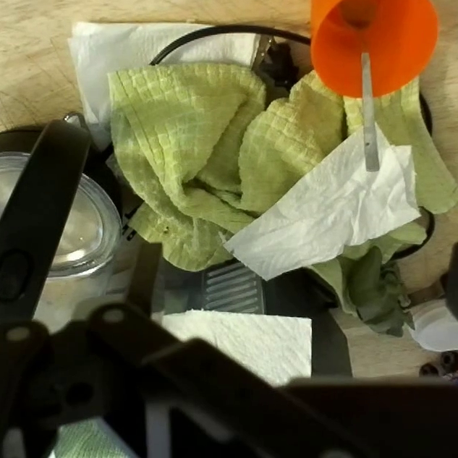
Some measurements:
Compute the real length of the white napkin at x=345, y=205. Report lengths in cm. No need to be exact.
16
